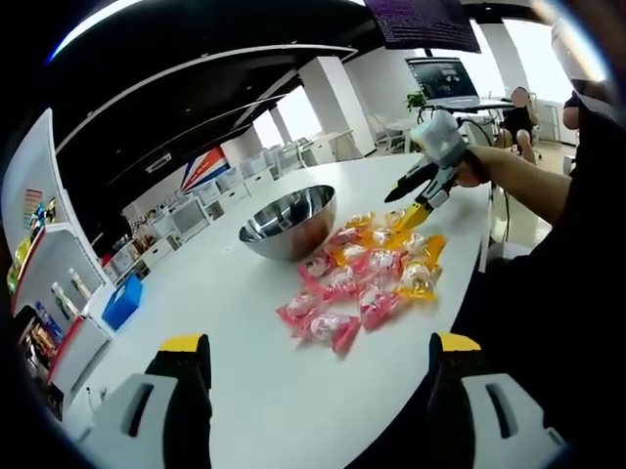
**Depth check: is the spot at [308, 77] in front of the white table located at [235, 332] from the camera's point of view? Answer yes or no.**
No.

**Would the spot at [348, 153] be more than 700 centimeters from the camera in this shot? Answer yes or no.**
No.

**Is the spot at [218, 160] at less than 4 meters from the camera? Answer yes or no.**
No.

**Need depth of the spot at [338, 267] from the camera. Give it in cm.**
Approx. 30.0 centimeters.

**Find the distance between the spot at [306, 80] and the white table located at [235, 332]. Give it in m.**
Approx. 4.864 meters.

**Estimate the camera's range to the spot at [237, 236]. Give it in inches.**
Approx. 25.7 inches.

